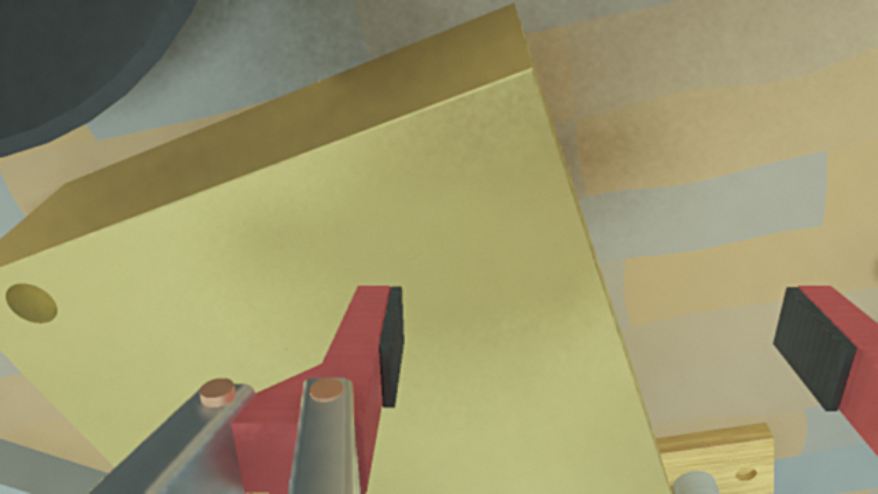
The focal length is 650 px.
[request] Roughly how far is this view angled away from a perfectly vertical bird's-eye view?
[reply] 32°
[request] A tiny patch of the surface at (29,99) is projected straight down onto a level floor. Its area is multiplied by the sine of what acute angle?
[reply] 24°
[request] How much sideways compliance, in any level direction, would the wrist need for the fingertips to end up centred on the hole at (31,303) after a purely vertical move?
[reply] 6.1 inches
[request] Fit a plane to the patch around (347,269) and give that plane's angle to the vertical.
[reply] 90°
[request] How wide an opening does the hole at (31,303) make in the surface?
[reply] 0.6 inches
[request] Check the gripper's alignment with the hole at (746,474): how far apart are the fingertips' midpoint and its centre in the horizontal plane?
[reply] 8.4 inches
